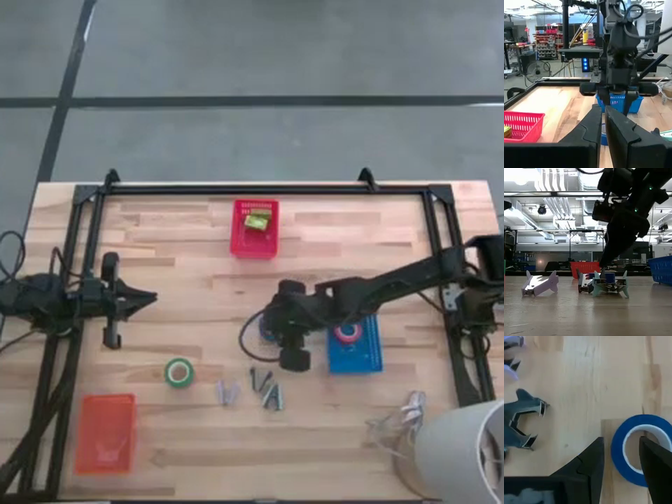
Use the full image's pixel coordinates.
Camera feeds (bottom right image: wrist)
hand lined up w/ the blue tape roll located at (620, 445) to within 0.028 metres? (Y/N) Y.
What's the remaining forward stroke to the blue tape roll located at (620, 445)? 22 millimetres or so.
